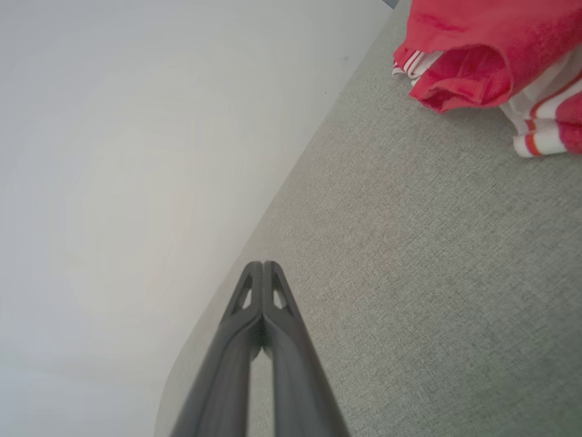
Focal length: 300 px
**Question:** The spot at pixel (578, 299) and the spot at pixel (474, 36): which of them is farther from the lens? Reply in plain English.
**Answer:** The spot at pixel (474, 36) is the more distant one.

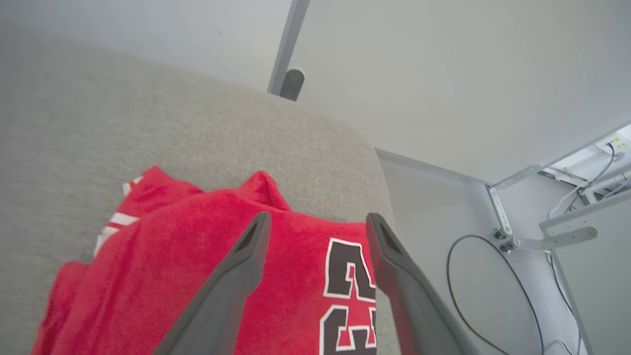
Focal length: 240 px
**Question:** The grey post seen at (289, 49) and the spot at pixel (312, 149): which of them is farther from the lens? Reply in plain English.
**Answer:** The grey post seen at (289, 49) is the more distant one.

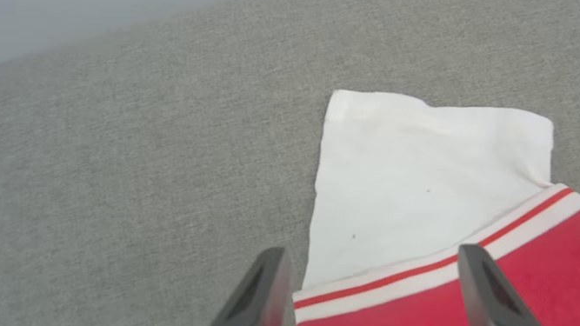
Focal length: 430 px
**Question:** The spot at pixel (268, 275) and the spot at pixel (340, 133): which of them is farther from the lens? Reply in plain English.
**Answer:** The spot at pixel (340, 133) is the more distant one.

